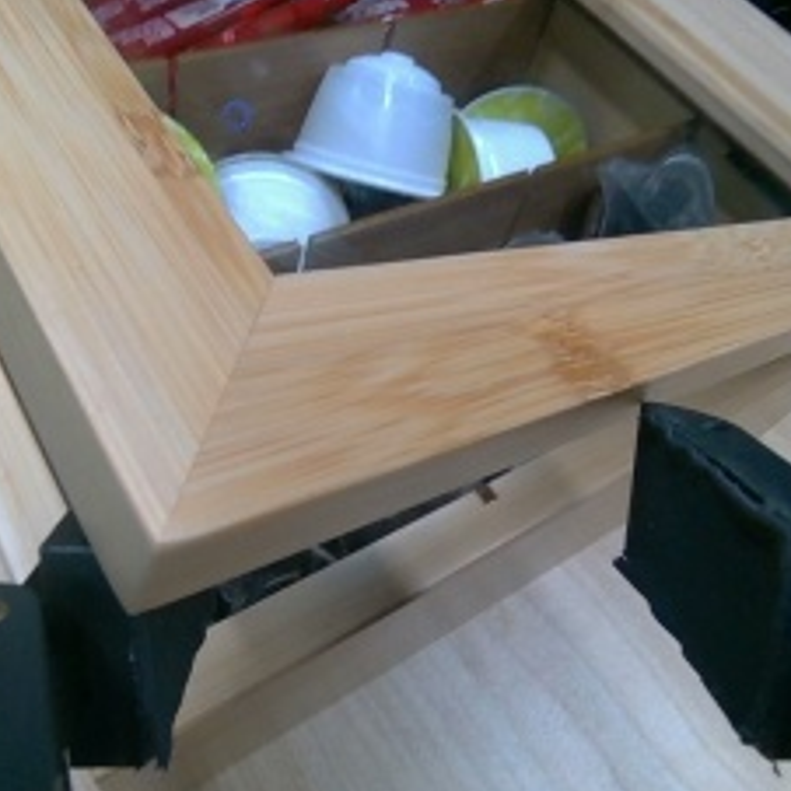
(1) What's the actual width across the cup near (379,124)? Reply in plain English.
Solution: I'd say 3.8 centimetres.
